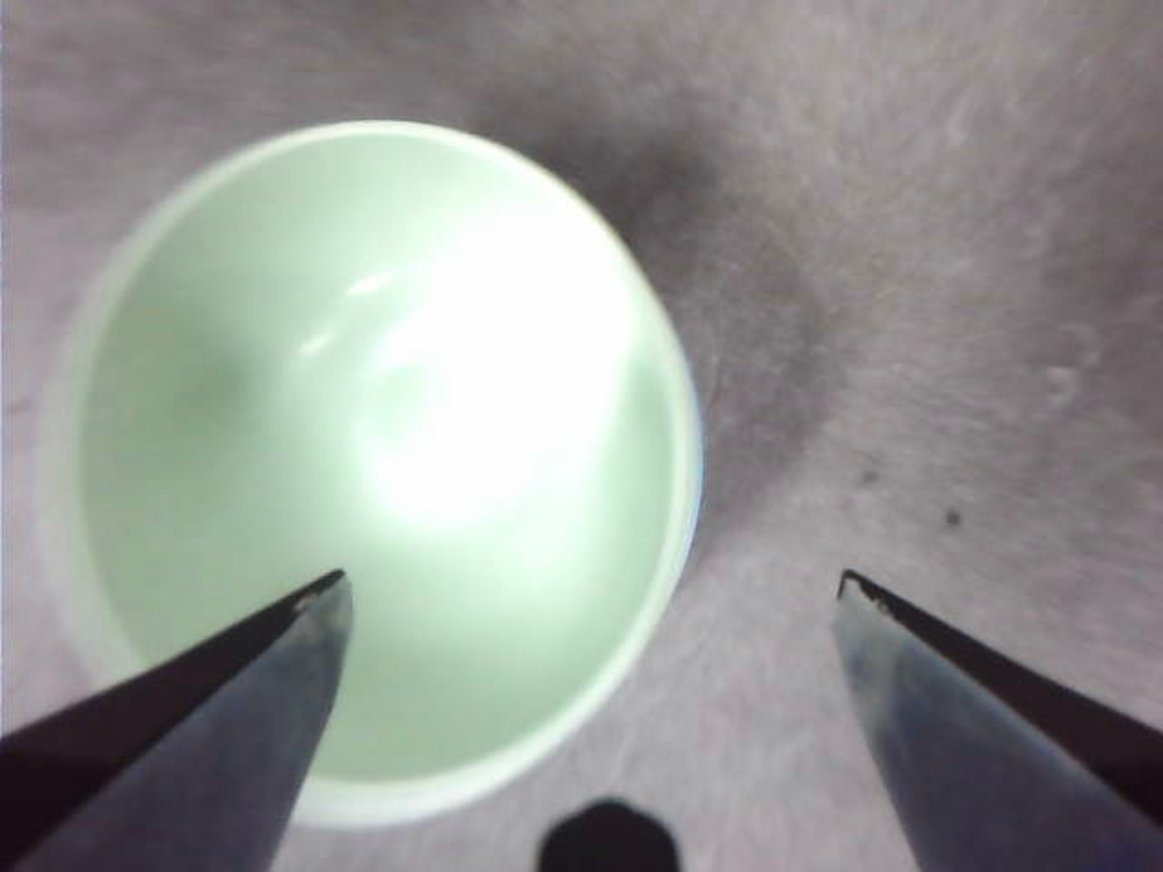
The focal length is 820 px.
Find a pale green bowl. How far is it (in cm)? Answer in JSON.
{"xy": [373, 355], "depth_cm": 24.0}
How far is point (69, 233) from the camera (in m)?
0.28
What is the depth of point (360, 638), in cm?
21.2
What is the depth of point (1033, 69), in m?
0.23
